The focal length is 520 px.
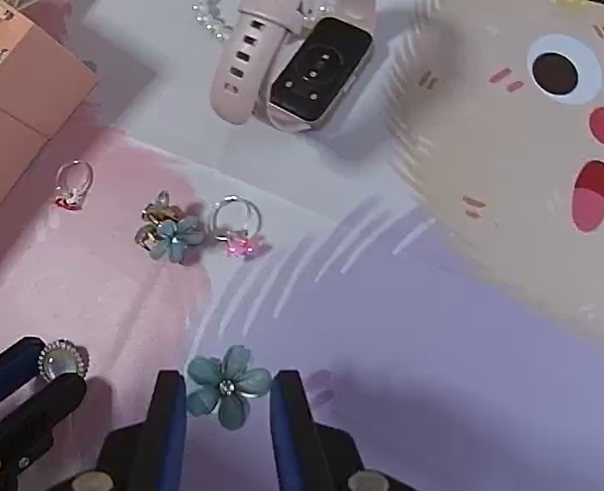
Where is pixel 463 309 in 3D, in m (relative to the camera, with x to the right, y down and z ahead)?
(0.051, 0.020, 0.156)

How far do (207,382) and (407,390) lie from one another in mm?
62

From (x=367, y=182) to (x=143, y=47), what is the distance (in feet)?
0.388

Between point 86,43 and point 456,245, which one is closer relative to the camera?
point 456,245

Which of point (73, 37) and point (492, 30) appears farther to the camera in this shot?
point (73, 37)

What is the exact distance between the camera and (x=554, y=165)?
0.159 meters

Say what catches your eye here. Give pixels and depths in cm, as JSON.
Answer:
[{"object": "blue flower earring", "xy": [230, 388], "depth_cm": 13.7}]

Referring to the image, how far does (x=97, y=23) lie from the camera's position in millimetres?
221

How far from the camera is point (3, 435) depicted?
144mm

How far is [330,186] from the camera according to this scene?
175 millimetres

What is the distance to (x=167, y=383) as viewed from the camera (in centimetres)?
11.1

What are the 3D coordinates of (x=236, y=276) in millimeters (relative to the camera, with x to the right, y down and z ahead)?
(-22, 11, 176)

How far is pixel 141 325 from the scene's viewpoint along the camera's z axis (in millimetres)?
180

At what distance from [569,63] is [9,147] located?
0.748 feet

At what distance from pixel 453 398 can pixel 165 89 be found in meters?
0.160

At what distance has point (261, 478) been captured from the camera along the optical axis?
15.8 centimetres

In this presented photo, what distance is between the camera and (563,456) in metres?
0.138

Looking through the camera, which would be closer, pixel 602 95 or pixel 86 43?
pixel 602 95
